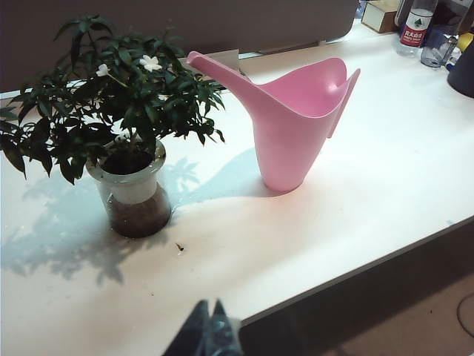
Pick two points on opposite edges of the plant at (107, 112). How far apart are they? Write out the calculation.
Real size ≈ 20.0 cm
Opposite edges: (82, 19), (124, 173)
Apparent size = sqrt((124 - 82)^2 + (173 - 19)^2) = 160 px
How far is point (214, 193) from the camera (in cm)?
63.0
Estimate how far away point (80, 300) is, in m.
0.48
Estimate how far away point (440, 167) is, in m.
0.72
